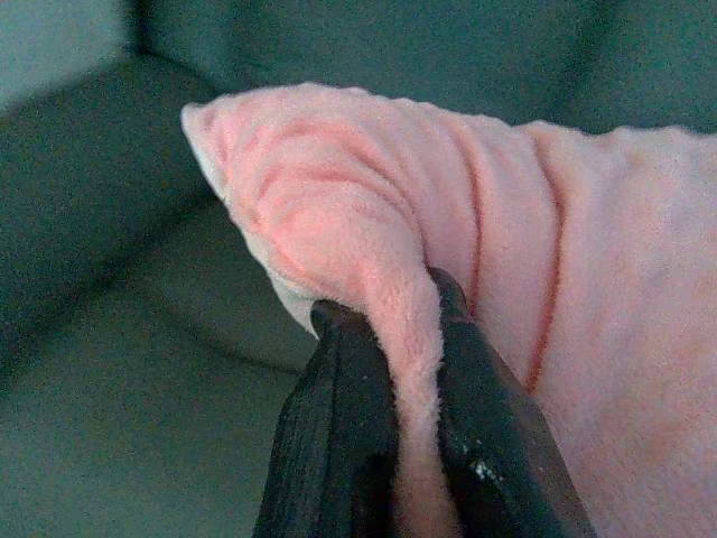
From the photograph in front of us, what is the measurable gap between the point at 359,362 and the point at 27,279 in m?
0.412

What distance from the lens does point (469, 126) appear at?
11.9 centimetres

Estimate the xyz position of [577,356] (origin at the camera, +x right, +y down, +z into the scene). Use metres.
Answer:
(0.042, 0.018, 0.090)

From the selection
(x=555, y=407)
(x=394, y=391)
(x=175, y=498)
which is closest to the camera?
(x=394, y=391)

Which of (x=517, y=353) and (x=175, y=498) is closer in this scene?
(x=517, y=353)

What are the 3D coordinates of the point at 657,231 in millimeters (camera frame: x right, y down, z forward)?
(68, -8, 105)

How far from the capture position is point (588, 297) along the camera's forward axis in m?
0.096

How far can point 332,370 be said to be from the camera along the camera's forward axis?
6.5 cm

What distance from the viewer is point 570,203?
0.111 m

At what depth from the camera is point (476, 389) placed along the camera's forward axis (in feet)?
0.202

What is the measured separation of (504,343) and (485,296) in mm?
11

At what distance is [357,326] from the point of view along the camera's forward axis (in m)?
0.072

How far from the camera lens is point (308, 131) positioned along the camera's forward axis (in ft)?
0.362

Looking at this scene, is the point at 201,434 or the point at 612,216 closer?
the point at 612,216

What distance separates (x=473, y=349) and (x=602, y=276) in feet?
0.161

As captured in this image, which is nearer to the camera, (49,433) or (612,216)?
(612,216)

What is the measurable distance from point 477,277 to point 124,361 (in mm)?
406

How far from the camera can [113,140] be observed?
48.7 centimetres

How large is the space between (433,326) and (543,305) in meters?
0.041

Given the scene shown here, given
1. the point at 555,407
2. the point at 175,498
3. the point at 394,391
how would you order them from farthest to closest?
the point at 175,498 > the point at 555,407 > the point at 394,391

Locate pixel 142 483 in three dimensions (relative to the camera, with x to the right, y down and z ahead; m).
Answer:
(-0.176, 0.173, 0.364)

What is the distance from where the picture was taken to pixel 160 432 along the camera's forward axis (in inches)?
15.02
